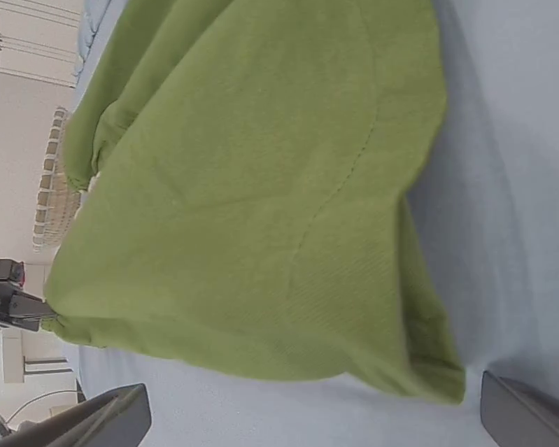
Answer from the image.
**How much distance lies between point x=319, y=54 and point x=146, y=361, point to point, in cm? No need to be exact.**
26cm

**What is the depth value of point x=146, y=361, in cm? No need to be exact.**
27cm

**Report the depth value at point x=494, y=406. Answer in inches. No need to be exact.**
3in

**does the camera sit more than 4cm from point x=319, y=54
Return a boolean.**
True

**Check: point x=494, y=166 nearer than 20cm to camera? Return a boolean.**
True

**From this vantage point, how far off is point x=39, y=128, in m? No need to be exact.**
2.45m

